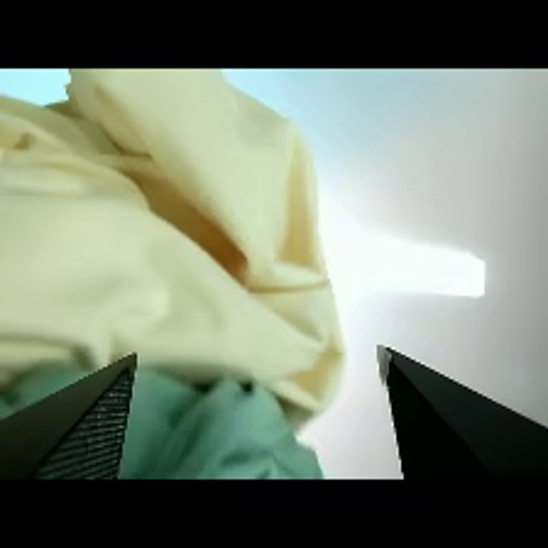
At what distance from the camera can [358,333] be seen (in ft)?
1.061

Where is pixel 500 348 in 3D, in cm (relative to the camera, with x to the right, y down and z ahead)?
(14.3, 3.8, 34.4)

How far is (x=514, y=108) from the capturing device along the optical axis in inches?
14.15

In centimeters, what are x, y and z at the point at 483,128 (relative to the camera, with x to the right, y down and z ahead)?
(13.7, -9.3, 35.3)

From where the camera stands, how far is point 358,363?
32.2 cm

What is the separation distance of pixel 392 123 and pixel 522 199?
0.094 meters

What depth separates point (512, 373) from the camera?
344 mm

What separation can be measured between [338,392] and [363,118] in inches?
6.09

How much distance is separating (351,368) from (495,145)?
6.40 inches

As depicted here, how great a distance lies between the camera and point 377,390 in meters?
0.323

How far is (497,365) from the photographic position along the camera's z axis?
1.124 ft

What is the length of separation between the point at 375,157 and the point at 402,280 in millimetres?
71

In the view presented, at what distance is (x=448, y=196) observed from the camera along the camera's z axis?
1.127ft

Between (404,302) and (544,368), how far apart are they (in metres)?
0.098

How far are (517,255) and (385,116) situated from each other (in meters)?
0.116

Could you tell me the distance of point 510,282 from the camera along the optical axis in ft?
1.146

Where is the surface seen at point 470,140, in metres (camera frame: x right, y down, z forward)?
(0.129, -0.085, 0.350)

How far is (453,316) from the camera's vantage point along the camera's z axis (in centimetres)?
33.8
